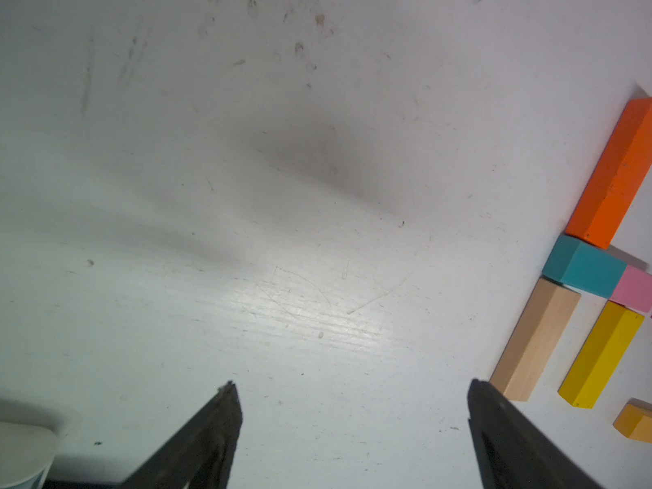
the short yellow block at pixel column 617, row 324 broader than 1 centimetre
[A] No
[B] Yes
Answer: [B]
Need the short yellow block at pixel column 617, row 324's length.
[A] 16 centimetres
[B] 29 centimetres
[C] 9 centimetres
Answer: [C]
What is the distance between the pink block at pixel column 636, row 292 and the short yellow block at pixel column 617, row 324, measured point to point, in cm? Roughly is fine.
Answer: 3 centimetres
